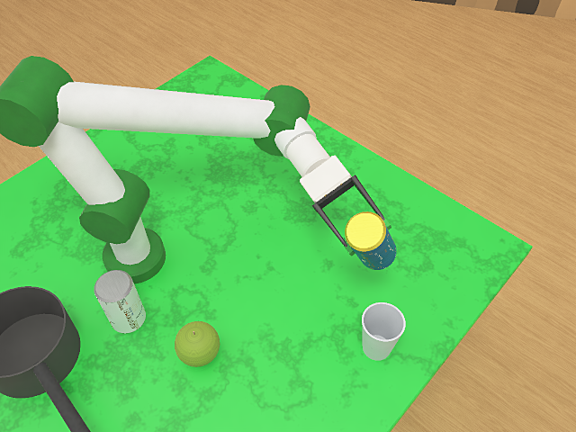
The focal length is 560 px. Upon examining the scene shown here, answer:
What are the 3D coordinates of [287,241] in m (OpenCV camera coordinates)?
(-0.001, 0.054, 1.179)

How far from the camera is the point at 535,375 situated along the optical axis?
188.8 cm

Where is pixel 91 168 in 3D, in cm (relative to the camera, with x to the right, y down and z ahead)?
(-32.0, -7.7, 91.7)

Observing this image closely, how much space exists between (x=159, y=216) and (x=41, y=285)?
10.70 inches

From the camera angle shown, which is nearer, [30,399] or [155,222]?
[30,399]

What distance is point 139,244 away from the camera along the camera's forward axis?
3.519ft

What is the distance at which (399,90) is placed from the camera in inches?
110.70

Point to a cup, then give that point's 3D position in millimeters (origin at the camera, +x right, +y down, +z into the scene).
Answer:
[382, 328], at (171, 203, 1022)

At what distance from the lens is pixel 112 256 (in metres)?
1.11

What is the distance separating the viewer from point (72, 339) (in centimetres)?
98.8

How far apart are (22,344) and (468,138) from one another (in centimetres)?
213.2

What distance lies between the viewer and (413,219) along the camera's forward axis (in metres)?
1.21

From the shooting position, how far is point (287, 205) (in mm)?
1239

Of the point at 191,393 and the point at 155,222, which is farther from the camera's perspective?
the point at 155,222

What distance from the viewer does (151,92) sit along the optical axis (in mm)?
920

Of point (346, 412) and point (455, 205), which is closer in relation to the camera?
point (346, 412)

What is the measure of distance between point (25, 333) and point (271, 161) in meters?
0.63

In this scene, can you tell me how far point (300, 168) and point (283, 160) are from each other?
321mm
